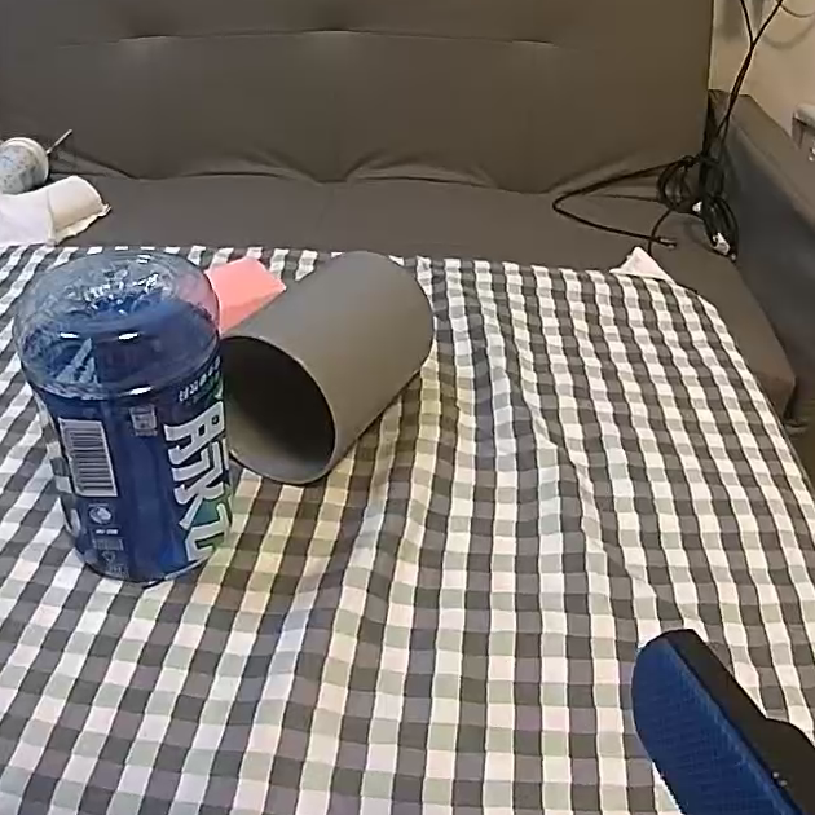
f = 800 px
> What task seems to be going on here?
A gripper handling tabletop objects
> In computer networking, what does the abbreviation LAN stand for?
Local area network
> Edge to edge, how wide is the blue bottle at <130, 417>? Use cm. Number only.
6.2
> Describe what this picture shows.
A blue-labelled plastic bottle, a grey cylinder on its side and a pink object rest on a checked cloth in front of a dark sofa, with a blue gripper finger at the lower right.
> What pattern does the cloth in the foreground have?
A checked gingham pattern
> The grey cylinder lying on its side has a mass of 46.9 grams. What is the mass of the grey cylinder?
The grey cylinder has a mass of 46.9 grams.
